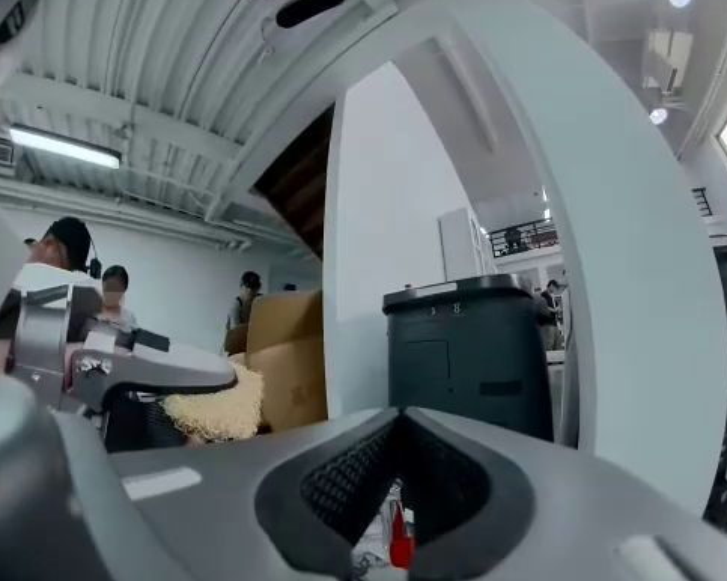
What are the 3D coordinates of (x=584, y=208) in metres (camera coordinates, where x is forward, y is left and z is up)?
(0.234, -0.324, 0.130)

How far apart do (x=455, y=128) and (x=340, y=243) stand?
16.675 ft

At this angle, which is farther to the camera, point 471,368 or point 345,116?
point 345,116

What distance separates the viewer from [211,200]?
2602 mm

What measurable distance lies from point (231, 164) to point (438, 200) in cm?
207.8

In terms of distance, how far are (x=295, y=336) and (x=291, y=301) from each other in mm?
208

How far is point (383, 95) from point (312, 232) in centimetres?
168.2

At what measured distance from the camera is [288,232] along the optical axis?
3383mm

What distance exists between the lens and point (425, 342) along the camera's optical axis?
2.400ft

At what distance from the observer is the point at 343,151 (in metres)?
1.161

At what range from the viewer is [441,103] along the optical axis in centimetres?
365.0

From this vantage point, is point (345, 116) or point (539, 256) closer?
point (345, 116)

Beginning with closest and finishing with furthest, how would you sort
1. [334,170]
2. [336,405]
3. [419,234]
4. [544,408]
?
[544,408] → [336,405] → [334,170] → [419,234]

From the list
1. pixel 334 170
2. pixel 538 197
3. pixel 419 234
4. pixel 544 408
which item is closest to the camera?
pixel 544 408

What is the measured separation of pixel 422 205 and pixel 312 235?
5.028ft

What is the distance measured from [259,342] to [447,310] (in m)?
0.763

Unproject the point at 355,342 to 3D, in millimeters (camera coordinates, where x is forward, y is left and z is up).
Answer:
(1001, 36, -230)

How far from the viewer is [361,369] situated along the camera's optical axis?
3.261 ft

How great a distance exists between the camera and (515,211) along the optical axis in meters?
4.882

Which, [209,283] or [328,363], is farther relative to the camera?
[209,283]

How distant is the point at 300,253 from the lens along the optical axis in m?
4.200

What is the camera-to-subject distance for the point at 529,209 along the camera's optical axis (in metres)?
4.677

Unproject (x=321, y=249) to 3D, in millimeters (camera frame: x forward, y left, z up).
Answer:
(2908, 541, 526)
